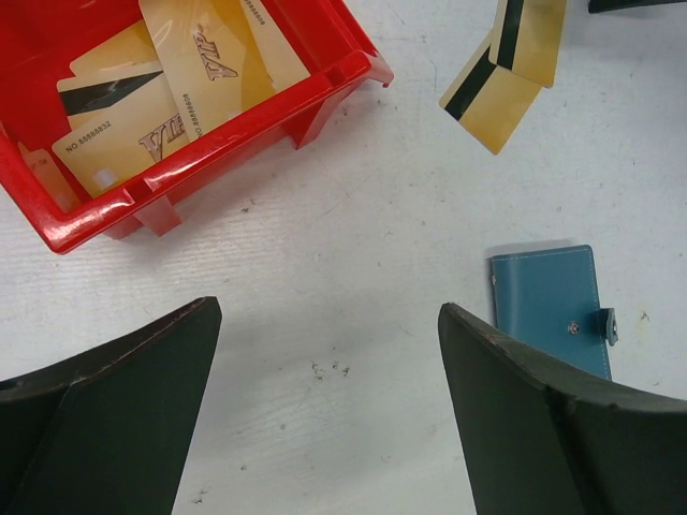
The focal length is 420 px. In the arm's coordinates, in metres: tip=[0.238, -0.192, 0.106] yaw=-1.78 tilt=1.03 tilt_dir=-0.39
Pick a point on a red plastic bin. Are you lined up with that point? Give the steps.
Red plastic bin: pixel (44, 32)
Spot straight below the gripper: (286, 310)
Gap right in the picture ~ -0.124 m
Gap up in the picture ~ 0.130 m
Picture right, in the arm's axes = (cos(yaw), sin(yaw)) = (cos(-1.78), sin(-1.78)) = (-0.208, -0.978)
Picture up, in the arm's axes = (-sin(yaw), cos(yaw)) = (0.978, -0.208)
Move = gap right * picture right + gap up * picture up = -0.124 * (-0.208, -0.978) + 0.130 * (0.978, -0.208) = (0.153, 0.094) m
Goal = tip + move = (0.238, -0.192) + (0.153, 0.094) = (0.391, -0.098) m
Distance to move = sqrt(0.153**2 + 0.094**2) = 0.180 m
Lined up (within 0.02 m)? 0.180 >= 0.02, so no
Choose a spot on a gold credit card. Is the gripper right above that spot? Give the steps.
Gold credit card: pixel (528, 27)
Spot straight below the gripper: (286, 310)
Gap right in the picture ~ 0.165 m
Gap up in the picture ~ 0.202 m
Picture right, in the arm's axes = (cos(yaw), sin(yaw)) = (cos(-1.78), sin(-1.78)) = (-0.208, -0.978)
Picture up, in the arm's axes = (-sin(yaw), cos(yaw)) = (0.978, -0.208)
Move = gap right * picture right + gap up * picture up = 0.165 * (-0.208, -0.978) + 0.202 * (0.978, -0.208) = (0.163, -0.203) m
Goal = tip + move = (0.238, -0.192) + (0.163, -0.203) = (0.401, -0.395) m
Distance to move = sqrt(0.163**2 + (-0.203)**2) = 0.260 m
Lined up (within 0.02 m)? 0.260 >= 0.02, so no
